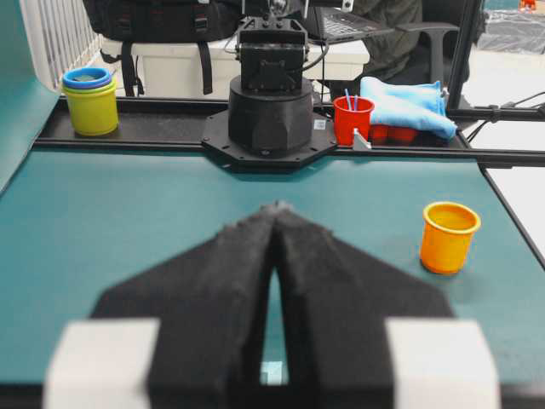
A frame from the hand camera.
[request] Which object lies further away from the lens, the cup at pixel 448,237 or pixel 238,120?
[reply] Pixel 238,120
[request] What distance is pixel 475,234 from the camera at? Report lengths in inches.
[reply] 26.1 in
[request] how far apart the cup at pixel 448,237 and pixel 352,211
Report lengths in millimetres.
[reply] 578 mm
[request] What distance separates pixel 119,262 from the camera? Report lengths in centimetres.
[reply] 12.6 cm
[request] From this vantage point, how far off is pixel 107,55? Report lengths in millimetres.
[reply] 1432 mm
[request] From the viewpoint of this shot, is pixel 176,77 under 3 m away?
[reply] Yes
